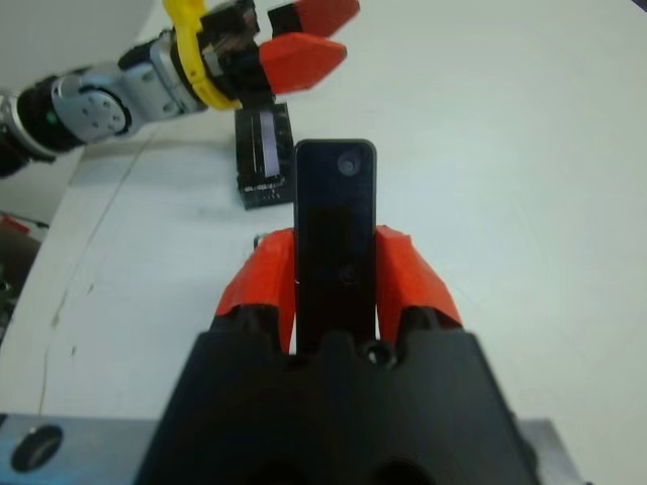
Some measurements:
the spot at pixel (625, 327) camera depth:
21 centimetres
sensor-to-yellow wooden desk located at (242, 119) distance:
not visible
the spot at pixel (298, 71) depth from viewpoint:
20 centimetres
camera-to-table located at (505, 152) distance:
30 centimetres
